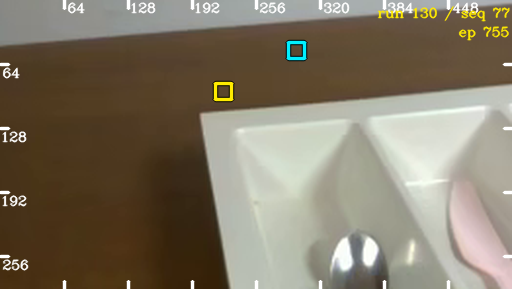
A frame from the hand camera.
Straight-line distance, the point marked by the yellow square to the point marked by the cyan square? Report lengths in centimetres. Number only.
9.6
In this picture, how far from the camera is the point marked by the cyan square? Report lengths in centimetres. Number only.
57.5
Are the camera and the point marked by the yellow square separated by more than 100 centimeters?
No
